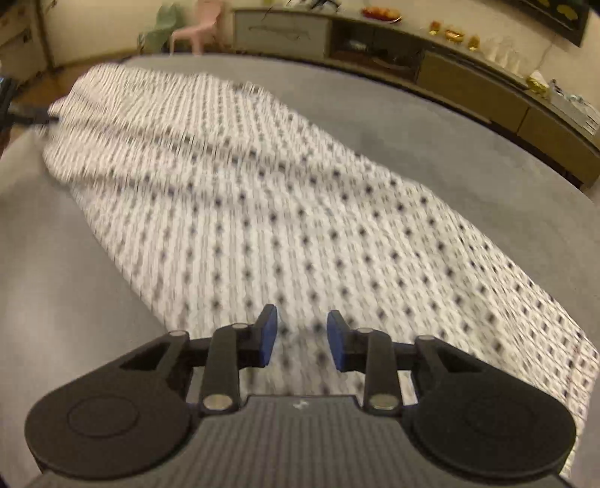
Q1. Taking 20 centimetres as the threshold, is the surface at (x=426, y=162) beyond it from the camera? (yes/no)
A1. Yes

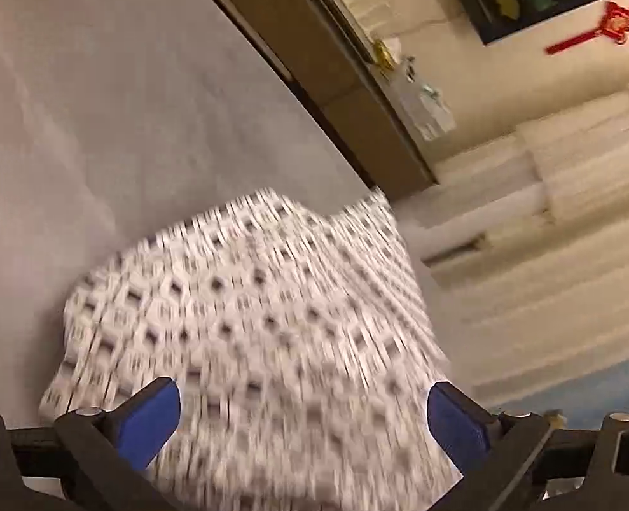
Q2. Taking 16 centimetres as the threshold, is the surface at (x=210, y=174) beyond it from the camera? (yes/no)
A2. Yes

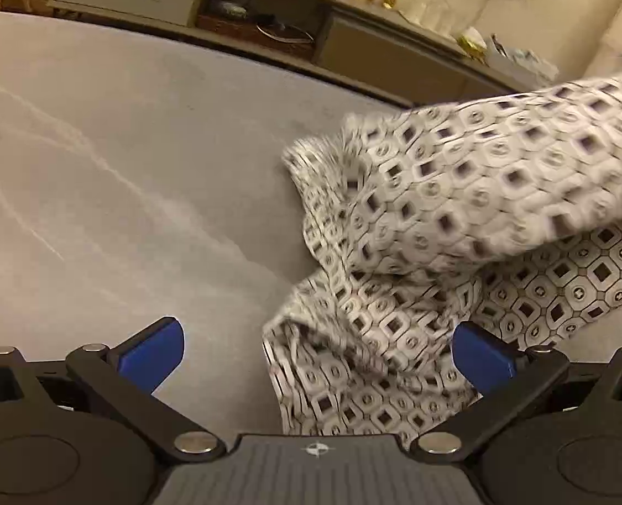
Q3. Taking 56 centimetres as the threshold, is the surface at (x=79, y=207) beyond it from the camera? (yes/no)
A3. No

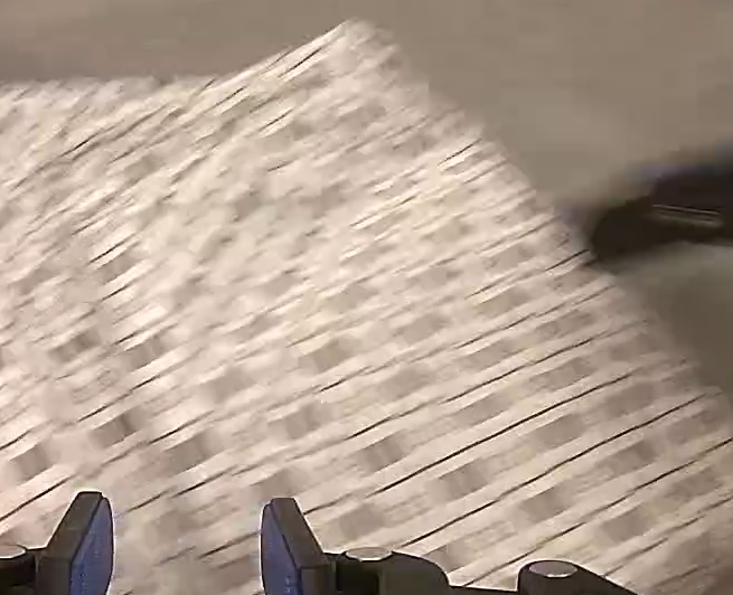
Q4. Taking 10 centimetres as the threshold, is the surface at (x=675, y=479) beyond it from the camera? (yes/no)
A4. Yes

